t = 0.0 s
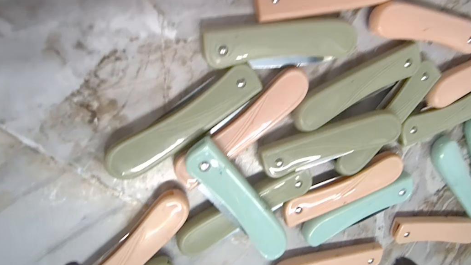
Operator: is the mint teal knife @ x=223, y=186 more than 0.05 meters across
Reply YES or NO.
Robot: NO
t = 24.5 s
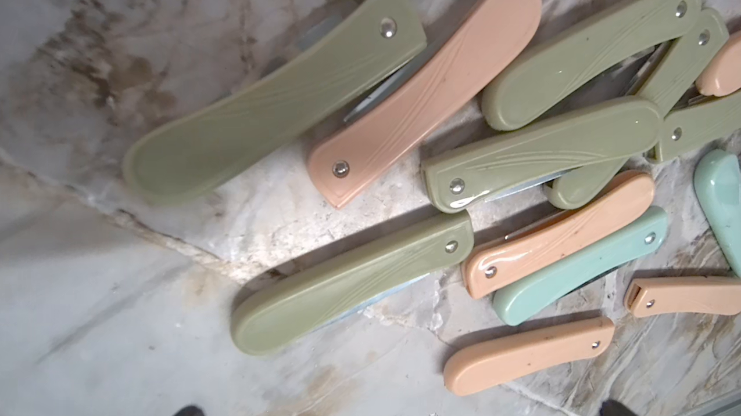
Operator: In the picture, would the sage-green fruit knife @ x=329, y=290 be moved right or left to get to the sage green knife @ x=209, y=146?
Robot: left
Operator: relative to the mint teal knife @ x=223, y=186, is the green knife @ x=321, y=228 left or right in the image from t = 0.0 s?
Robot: right
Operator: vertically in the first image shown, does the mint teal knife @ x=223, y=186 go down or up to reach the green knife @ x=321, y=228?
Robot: down
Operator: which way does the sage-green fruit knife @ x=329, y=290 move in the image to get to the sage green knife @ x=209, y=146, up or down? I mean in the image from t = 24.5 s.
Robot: up
